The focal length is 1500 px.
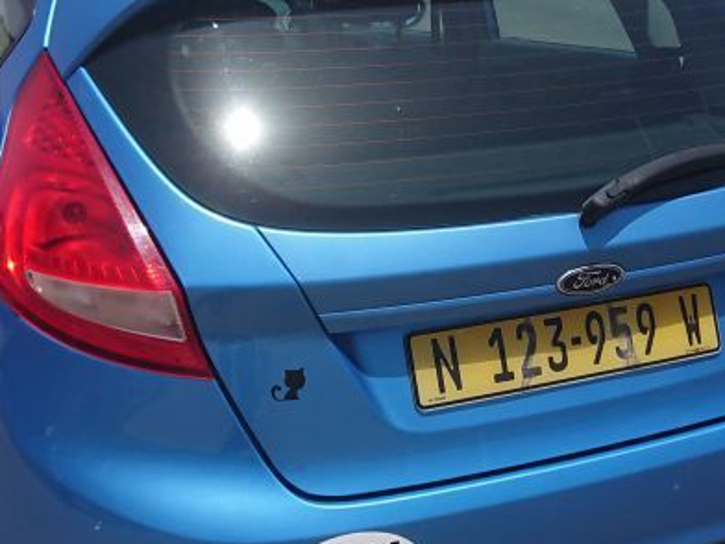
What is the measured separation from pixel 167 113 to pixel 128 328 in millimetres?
366

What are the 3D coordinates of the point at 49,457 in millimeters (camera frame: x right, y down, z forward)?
(-498, 295, 2363)

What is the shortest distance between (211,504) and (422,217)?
1.89 ft

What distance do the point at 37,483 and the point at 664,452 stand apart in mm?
1075

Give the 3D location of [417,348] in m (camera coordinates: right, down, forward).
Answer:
(0.09, 0.13, 2.44)

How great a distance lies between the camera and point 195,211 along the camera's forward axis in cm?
236

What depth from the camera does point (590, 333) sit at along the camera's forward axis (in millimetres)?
2583

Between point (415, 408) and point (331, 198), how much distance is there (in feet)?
1.20

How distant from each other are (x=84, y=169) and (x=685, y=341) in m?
1.09

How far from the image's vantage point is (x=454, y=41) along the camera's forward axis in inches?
107

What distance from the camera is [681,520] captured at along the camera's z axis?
264 cm

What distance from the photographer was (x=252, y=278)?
7.64 ft

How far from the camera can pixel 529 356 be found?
2.53 meters

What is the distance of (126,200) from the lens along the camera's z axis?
7.79 feet

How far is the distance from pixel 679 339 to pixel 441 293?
51cm

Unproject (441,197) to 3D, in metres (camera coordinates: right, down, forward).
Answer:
(0.13, -0.12, 2.50)

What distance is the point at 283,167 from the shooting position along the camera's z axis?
2.44 meters

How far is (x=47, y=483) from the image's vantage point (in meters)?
2.37
